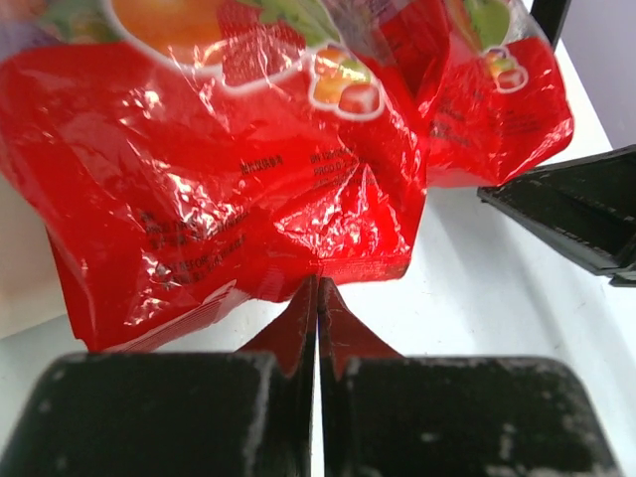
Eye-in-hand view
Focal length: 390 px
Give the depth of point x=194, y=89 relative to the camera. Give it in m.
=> 0.097 m.
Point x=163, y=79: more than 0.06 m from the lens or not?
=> Yes.
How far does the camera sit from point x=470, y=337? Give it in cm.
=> 25.6 cm.
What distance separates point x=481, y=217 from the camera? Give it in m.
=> 0.295 m.
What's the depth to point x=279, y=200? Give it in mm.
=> 116 mm.
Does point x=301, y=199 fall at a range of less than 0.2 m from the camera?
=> Yes.
